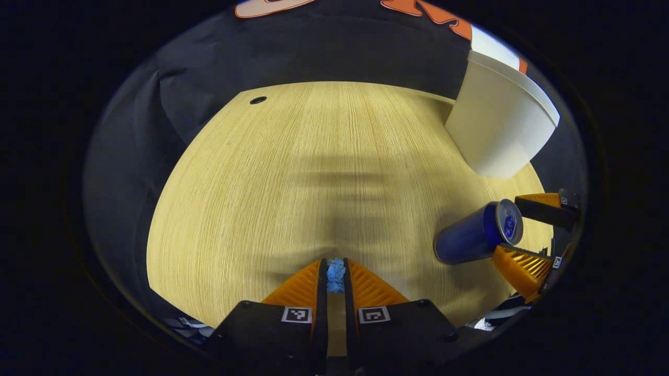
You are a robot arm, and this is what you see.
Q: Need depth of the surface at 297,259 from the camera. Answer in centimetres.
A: That's 16 centimetres.
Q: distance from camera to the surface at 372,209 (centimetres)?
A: About 19 centimetres from the camera.
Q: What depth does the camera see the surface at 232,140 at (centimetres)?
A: I'd say 27 centimetres.
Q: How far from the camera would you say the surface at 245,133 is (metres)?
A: Estimated at 0.27 metres.
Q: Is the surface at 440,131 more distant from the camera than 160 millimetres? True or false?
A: True
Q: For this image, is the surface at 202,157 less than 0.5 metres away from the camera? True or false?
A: True
